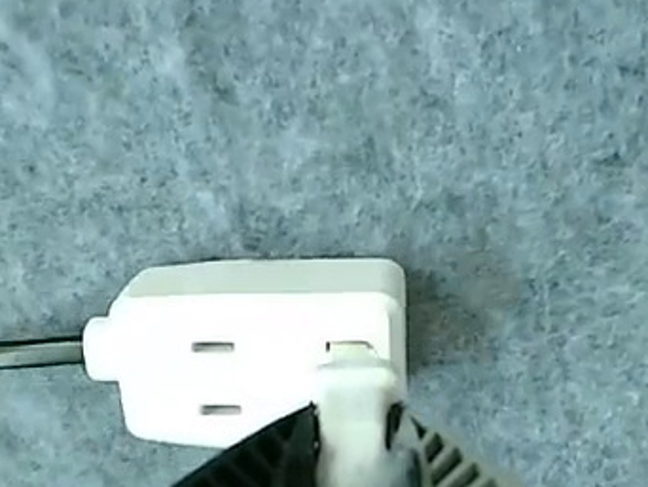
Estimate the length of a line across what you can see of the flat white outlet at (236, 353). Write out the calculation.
Real size ~ 5.6 cm
Endpoints: (84, 357), (406, 350)
Size in pixels = sqrt((406 - 84)**2 + (357 - 350)**2) = 322 px
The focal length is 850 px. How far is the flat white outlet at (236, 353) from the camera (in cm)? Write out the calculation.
Depth = focal length * real size / size in pixels = 850 * 5.6 / 322 = 14.8 cm
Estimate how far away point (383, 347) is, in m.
0.138
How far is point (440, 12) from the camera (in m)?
0.136
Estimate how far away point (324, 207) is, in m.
0.151
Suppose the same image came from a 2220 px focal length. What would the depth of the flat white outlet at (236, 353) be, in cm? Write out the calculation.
Depth = focal length * real size / size in pixels = 2220 * 5.6 / 322 = 38.6 cm
